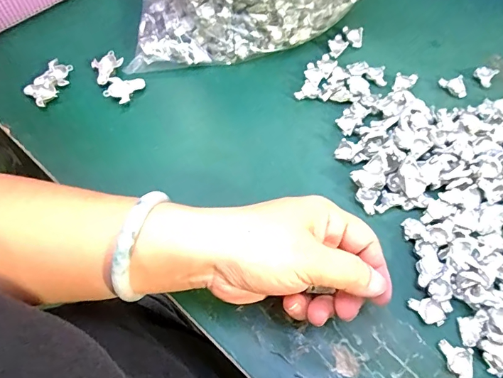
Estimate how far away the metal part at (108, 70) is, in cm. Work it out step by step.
Edge pixels: (122, 57), (100, 85)
Real size ≈ 3.4 cm
Apparent size = sqrt((122 - 100)^2 + (85 - 57)^2) = 36 px
Focal length ≈ 410 px
Depth = focal length * real size / apparent size = 410 * 3.4 / 36 = 38.7 cm
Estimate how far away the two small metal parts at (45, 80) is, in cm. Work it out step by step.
Edge pixels: (72, 65), (35, 103)
Real size ≈ 4.8 cm
Apparent size = sqrt((72 - 35)^2 + (103 - 65)^2) = 53 px
Depth = focal length * real size / apparent size = 410 * 4.8 / 53 = 37.1 cm
